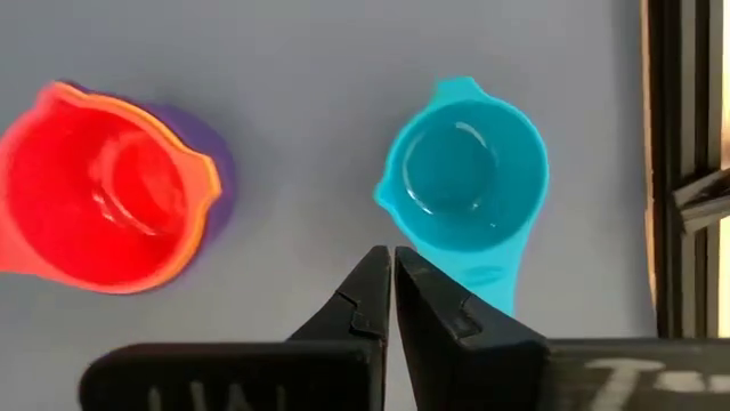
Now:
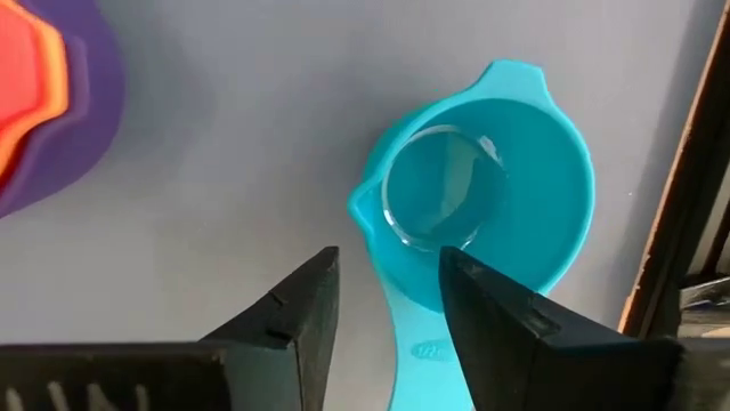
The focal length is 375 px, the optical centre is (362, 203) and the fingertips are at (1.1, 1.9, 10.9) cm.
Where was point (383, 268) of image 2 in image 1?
[409, 231]
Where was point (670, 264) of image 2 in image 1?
[665, 174]
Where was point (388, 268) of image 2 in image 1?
[413, 231]
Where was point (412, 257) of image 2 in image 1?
[432, 219]
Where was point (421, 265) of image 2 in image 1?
[439, 223]
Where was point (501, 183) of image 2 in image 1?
[492, 152]
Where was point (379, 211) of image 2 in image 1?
[402, 193]
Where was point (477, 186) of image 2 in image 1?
[477, 158]
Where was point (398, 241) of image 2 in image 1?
[420, 210]
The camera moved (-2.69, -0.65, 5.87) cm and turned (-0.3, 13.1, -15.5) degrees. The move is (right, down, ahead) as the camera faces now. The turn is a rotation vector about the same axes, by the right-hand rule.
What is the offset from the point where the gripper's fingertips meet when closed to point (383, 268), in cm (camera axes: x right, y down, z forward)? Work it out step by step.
Same point in image 1: (409, 231)
Lens distortion: small
Without the rotation = (409, 231) rotated by (0.3, -13.1, 15.5) degrees = (315, 229)
Shift in x = 315 - 383 = -68 px
Pixels from centre = 315 - 362 = -47 px
Depth = (focal length · move right - pixels from centre · move ahead) / shift = (375 · (-2.69) - (-47) · 5.87) / (-68) = (-1008.75 - (-275.89)) / (-68) = -732.86 / (-68) = 10.8 cm
Right of the camera = (x - centre x) · depth / focal length = (383 - 362) · 10.8 / 375 = 0.6 cm
Down from the camera = (y - centre y) · depth / focal length = (268 - 203) · 10.8 / 375 = 1.9 cm
From the fingertips = (right, down, depth) - fingertips = (0.6, 1.9, 10.8) - (1.1, 1.9, 10.9) = (-0.5, 0.0, -0.1) cm
Between the fingers? yes
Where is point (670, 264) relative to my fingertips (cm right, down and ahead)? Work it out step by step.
Same point in image 1: (665, 174)
Lens distortion: small
Without the rotation = (665, 174) rotated by (0.3, -13.1, 15.5) degrees = (542, 236)
Shift in x = 542 - 670 = -128 px
Pixels from centre = 542 - 362 = 180 px
Depth = (focal length · move right - pixels from centre · move ahead) / shift = (375 · (-2.69) - 180 · 5.87) / (-128) = (-1008.75 - 1056.6) / (-128) = -2065.35 / (-128) = 16.1 cm
Right of the camera ≈ 13.4 cm
Down from the camera ≈ 2.7 cm
From the fingertips = (right, down, depth) - fingertips = (13.4, 2.7, 16.1) - (1.1, 1.9, 10.9) = (12.3, 0.8, 5.2) cm
Between the fingers? no
